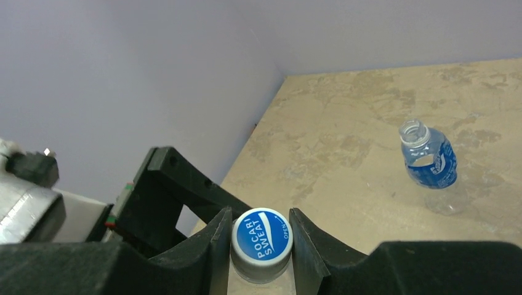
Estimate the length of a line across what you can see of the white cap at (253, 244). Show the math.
Physical span ≈ 2.6 cm
Edge pixels: (231, 243), (291, 247)
Span in pixels = √((291 − 231)² + (247 − 243)²) = 60 px
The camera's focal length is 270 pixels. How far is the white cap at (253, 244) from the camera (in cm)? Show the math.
Distance = focal length × physical span ÷ span in pixels = 270 × 2.6 ÷ 60 = 11.7 cm
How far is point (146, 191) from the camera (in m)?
0.18
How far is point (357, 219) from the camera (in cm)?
50.5
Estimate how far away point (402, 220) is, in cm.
45.7
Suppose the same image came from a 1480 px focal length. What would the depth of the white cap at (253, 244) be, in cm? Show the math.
Distance = focal length × physical span ÷ span in pixels = 1480 × 2.6 ÷ 60 = 64.1 cm
